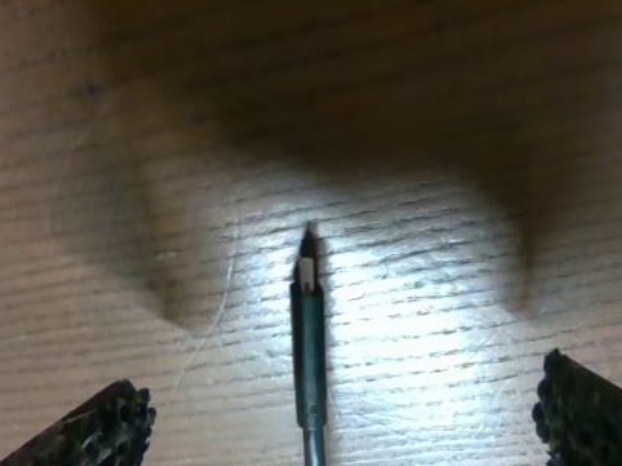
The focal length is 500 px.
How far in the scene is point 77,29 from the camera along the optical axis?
9.0 cm

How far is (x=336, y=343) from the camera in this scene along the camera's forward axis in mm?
113

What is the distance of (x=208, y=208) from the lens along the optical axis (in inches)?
4.01

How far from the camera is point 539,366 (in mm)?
111

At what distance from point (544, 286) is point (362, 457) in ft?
0.207

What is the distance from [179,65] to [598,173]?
0.263 feet

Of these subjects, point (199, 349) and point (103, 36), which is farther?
point (199, 349)

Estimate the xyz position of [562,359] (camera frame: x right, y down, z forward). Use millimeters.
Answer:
(53, 26, 103)

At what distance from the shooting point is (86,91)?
9.4cm

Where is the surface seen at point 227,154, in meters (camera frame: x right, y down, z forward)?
(-0.016, -0.015, 0.097)

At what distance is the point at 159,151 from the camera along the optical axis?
0.098m

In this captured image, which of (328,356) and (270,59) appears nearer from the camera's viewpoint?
(270,59)

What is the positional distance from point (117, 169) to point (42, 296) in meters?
0.038

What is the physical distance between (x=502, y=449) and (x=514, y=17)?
100mm

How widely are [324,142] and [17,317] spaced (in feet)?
0.272

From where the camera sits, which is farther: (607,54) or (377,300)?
(377,300)

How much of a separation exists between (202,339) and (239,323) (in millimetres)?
10

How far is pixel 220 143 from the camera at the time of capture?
96 mm

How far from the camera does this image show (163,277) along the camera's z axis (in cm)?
10.9

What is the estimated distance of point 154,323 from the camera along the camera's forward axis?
11.5cm

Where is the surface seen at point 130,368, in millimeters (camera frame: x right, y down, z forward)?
(-43, 33, 121)
